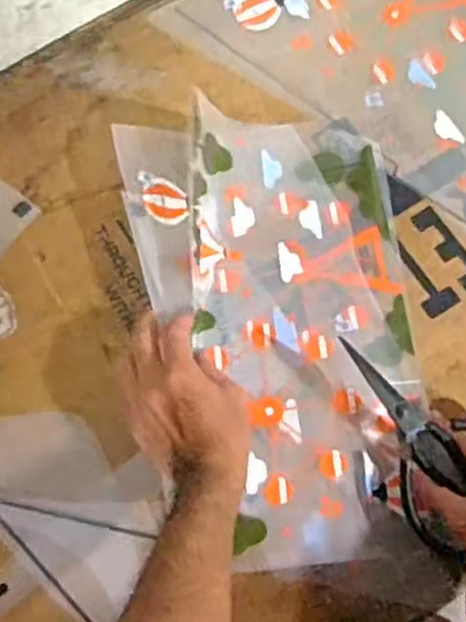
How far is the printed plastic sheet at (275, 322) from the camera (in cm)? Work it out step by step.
Edges: (195, 90), (278, 567)
Real span ≈ 40.5 cm
Span in the image = sqrt((278 - 195)^2 + (567 - 90)^2) = 484 px
Focal length ≈ 790 px
Depth = focal length * real span / span in the image = 790 * 40.5 / 484 = 66.1 cm
